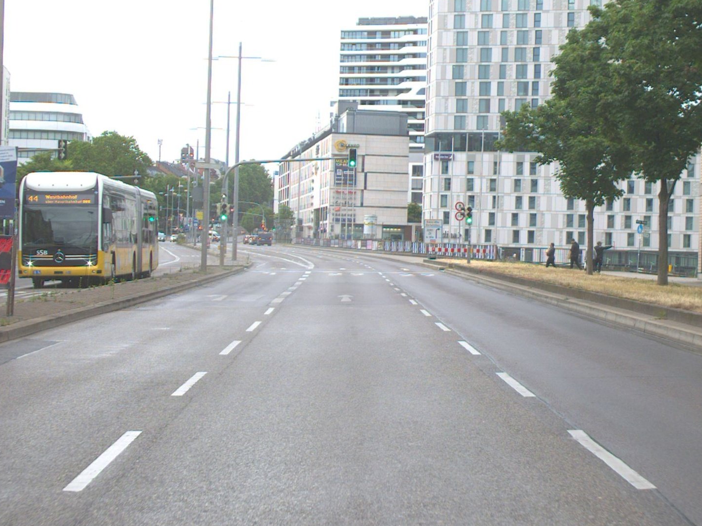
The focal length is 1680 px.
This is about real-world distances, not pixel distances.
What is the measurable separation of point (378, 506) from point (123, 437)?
3.86 m

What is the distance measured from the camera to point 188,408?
51.4 ft

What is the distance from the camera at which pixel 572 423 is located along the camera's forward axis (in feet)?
47.5

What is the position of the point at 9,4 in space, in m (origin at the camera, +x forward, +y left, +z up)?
(27.18, 5.52, 4.14)

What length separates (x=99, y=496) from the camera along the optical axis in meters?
10.0

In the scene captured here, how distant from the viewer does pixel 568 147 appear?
223 ft

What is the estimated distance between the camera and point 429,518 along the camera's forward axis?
9.49 meters

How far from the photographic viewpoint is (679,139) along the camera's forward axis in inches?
1953

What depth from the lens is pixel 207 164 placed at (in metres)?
67.1

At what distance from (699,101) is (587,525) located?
42820 millimetres

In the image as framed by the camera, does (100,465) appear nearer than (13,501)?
No

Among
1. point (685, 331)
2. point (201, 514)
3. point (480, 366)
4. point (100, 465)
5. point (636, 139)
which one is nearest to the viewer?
point (201, 514)

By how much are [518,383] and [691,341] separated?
7472 millimetres

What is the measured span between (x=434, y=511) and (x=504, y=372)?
1064 cm

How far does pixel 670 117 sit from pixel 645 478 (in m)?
39.9

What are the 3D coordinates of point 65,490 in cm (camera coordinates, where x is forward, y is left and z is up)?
(1038, 176, -139)

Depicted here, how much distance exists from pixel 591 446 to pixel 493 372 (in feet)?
24.6

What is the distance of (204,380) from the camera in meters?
18.9

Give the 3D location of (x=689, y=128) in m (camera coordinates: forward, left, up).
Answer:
(51.88, -10.47, 4.13)

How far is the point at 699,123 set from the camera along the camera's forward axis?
5197 cm

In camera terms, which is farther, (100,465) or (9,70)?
(9,70)

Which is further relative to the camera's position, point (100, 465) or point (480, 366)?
point (480, 366)

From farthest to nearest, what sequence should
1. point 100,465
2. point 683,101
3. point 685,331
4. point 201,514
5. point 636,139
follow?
point 636,139
point 683,101
point 685,331
point 100,465
point 201,514
